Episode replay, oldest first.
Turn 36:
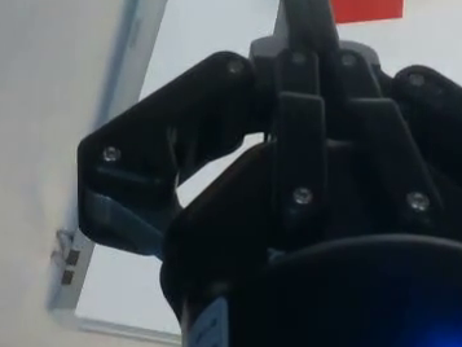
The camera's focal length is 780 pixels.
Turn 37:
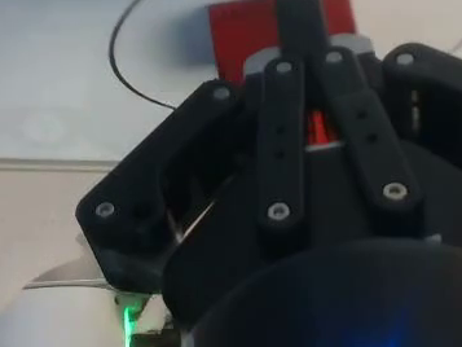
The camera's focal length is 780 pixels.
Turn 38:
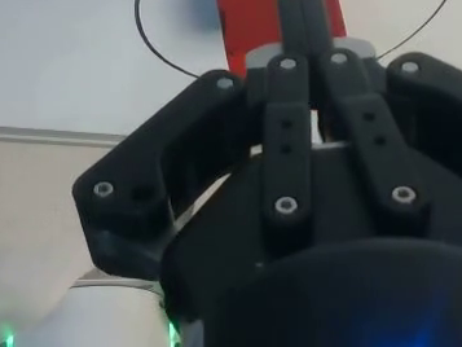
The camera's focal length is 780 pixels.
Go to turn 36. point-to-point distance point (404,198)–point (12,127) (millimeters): 443
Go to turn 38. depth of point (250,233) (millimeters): 143
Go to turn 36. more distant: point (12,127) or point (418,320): point (12,127)
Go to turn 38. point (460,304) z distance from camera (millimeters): 112
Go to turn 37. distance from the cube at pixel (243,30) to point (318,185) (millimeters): 132
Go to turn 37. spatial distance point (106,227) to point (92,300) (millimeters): 504
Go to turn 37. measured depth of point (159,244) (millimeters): 164
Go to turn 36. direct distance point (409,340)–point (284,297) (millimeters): 20
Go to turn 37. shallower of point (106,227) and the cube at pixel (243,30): point (106,227)
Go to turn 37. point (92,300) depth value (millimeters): 648
